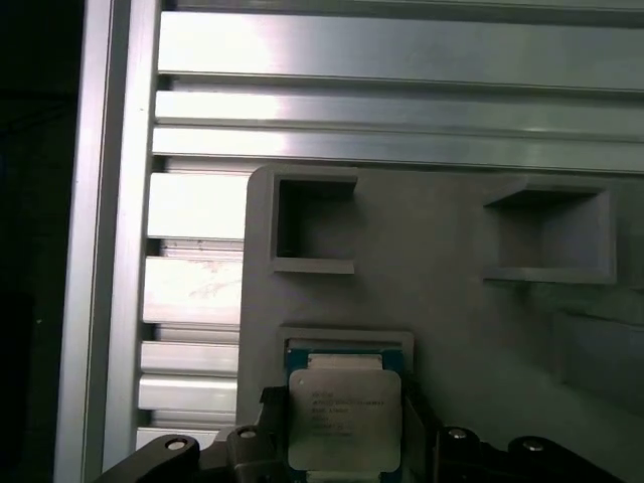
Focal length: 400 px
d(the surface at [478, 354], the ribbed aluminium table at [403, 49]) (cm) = 14.8
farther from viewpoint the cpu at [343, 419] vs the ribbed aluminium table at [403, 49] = ribbed aluminium table
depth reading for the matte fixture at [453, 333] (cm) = 17.9
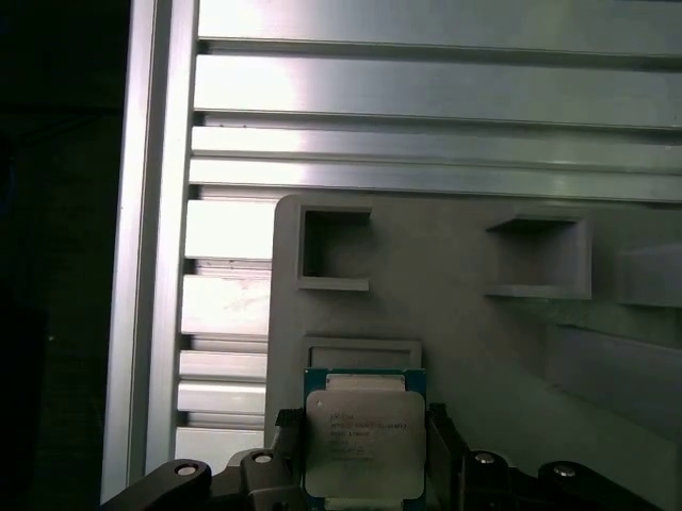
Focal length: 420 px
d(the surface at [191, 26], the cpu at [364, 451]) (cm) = 23.0
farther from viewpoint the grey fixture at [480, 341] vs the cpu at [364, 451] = grey fixture
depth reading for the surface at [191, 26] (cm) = 22.9
